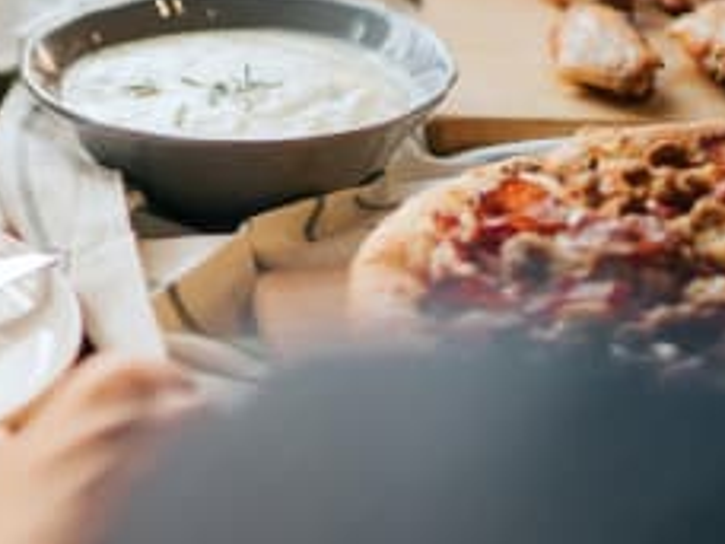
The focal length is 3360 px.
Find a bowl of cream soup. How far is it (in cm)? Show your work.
Position in the image: (240, 93)
Endpoints: (33, 93), (446, 93)
Span in the image = 446 - 33 = 413 px
Actual span ≈ 17.0 cm
Depth = focal length × actual span / span in the image = 3360 × 17.0 / 413 = 138.3 cm
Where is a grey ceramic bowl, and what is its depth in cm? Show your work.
Position in the image: (243, 160)
Endpoints: (39, 100), (446, 93)
Span in the image = √((446 - 39)² + (100 - 93)²) = 407 px
Actual span ≈ 16.3 cm
Depth = focal length × actual span / span in the image = 3360 × 16.3 / 407 = 134.6 cm
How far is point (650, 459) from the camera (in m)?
0.945
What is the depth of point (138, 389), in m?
1.148
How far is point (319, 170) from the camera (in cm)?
133.5
